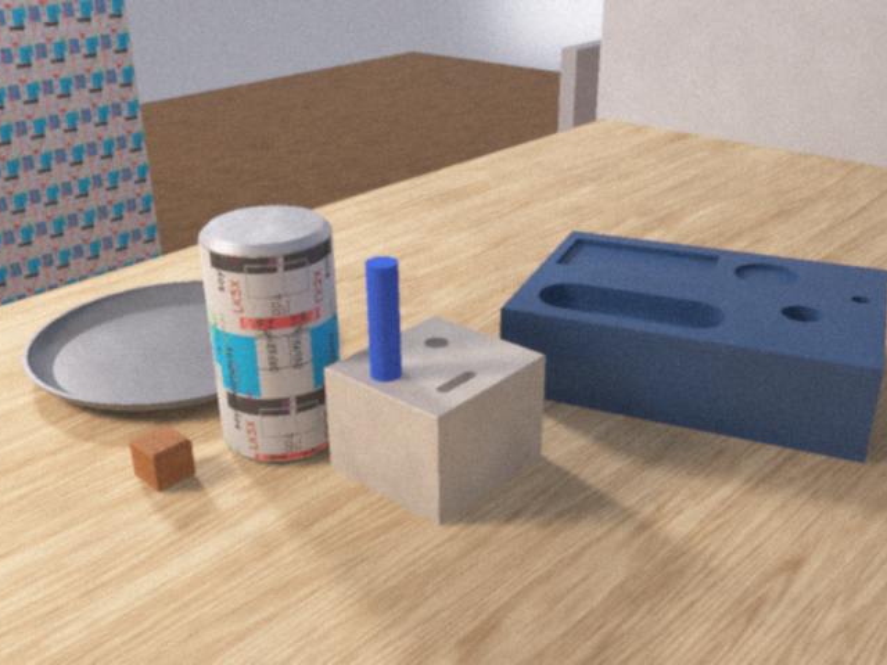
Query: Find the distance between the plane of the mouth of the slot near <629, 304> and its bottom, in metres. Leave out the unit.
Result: 0.012
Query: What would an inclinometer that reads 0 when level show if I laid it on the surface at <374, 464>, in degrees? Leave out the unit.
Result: 90
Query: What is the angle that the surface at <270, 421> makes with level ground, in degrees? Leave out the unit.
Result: 90
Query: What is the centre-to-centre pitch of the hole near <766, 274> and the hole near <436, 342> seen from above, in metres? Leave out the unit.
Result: 0.222
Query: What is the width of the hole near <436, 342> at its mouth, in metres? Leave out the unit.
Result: 0.013
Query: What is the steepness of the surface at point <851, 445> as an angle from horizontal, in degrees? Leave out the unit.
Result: 90
